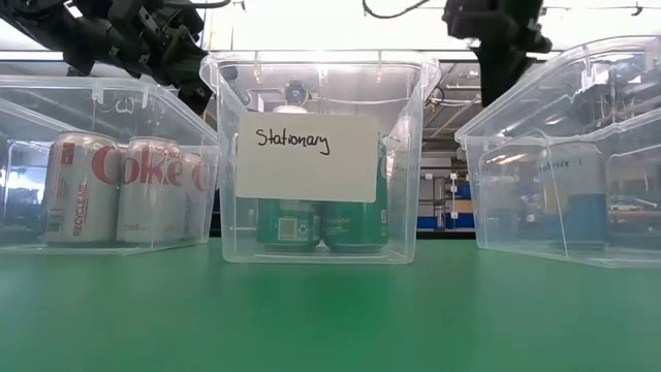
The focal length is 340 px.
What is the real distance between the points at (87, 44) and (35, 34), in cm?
6.4
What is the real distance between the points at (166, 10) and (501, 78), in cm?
42.1
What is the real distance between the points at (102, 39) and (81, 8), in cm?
6.1
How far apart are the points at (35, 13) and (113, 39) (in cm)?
8.3
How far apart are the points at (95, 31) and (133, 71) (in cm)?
5.7
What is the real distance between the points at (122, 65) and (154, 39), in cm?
7.1
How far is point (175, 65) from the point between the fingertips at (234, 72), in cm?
6.7
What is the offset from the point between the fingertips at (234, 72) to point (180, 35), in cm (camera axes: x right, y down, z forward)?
-5.8, -3.7, -2.0
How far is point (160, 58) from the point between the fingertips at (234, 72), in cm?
8.7
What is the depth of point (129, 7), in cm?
33.2
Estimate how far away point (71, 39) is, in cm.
41.6
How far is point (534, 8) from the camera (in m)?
0.388
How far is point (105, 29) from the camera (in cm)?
40.7
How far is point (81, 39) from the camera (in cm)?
41.3
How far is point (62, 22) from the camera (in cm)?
40.9
